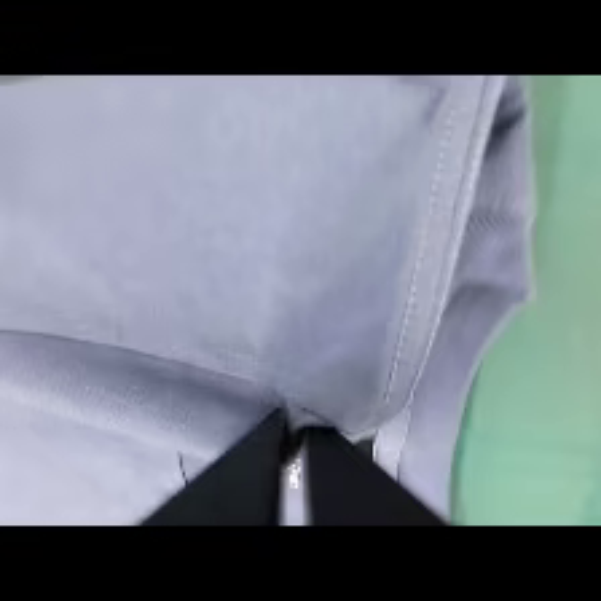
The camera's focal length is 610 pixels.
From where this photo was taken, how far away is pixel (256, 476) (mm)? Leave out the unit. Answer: 124
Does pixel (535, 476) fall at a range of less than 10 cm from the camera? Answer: no
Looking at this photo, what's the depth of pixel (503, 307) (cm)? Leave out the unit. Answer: 20.8
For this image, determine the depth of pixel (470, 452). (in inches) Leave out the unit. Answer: 9.2
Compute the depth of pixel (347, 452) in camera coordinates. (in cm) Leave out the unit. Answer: 13.6
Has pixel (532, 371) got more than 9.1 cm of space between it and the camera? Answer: yes
